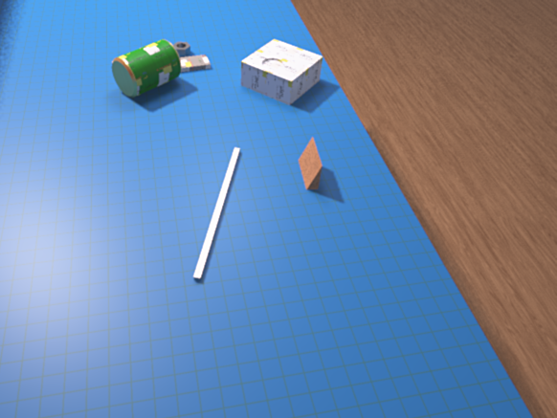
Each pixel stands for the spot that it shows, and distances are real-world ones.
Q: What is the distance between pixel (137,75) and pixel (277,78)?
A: approximately 25 centimetres
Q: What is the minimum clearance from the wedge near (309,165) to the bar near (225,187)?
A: approximately 10 centimetres
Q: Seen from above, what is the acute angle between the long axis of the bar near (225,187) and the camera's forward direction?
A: approximately 4°
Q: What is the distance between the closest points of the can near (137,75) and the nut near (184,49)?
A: approximately 6 centimetres
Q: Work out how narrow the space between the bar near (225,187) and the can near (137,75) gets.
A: approximately 22 centimetres
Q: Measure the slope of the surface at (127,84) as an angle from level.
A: approximately 90°
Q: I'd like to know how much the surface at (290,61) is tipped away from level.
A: approximately 0°
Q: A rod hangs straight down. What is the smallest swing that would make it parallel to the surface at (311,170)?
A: approximately 21°
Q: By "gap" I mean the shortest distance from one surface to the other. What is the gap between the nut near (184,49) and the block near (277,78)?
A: approximately 15 centimetres
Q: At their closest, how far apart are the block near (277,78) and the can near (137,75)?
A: approximately 11 centimetres
